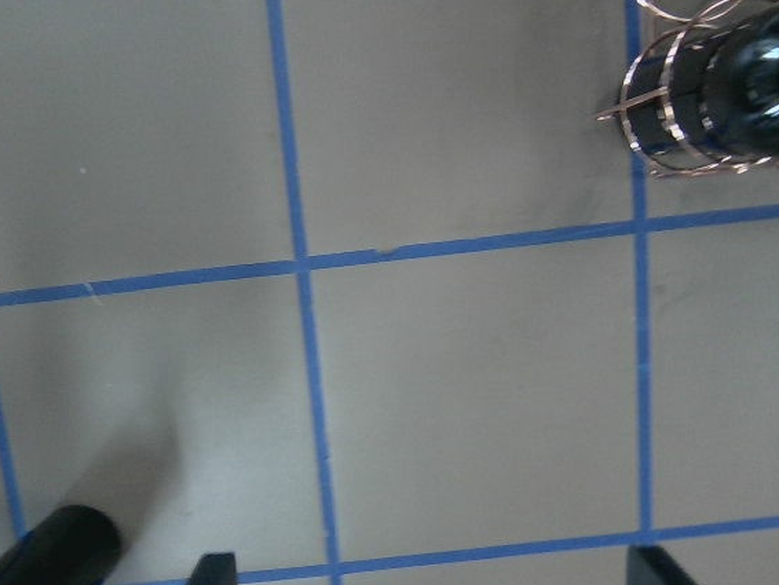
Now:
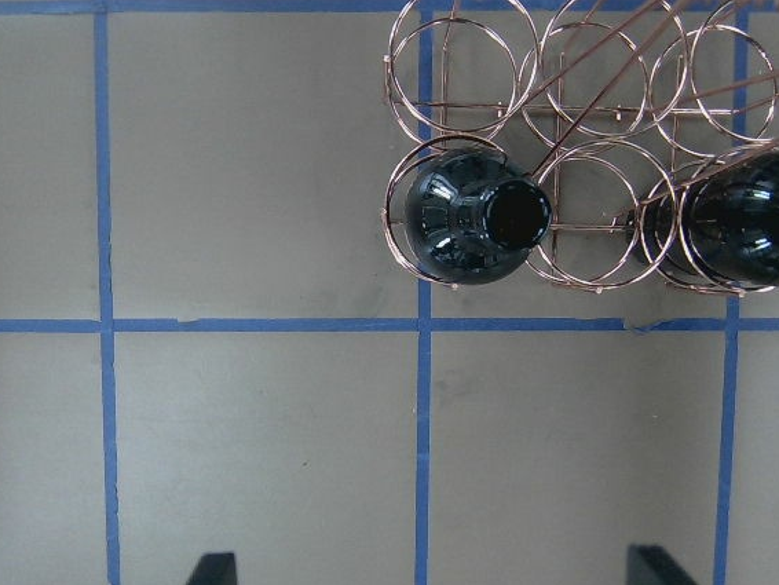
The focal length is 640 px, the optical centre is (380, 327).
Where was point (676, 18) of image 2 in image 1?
out of view
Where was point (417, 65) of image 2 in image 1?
out of view
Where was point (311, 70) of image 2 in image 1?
out of view
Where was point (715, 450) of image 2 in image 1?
out of view
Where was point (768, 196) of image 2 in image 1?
out of view
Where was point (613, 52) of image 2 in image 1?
out of view
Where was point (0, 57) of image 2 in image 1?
out of view
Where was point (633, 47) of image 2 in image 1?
out of view
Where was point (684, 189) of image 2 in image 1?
out of view
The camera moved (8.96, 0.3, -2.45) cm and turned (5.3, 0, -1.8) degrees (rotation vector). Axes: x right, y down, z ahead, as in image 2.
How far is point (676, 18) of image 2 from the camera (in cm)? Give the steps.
Match in image 1: out of view, so can't triangulate
Depth ~ 45.4 cm
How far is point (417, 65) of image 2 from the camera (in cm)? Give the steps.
Match in image 1: out of view, so can't triangulate
Depth ~ 47.5 cm
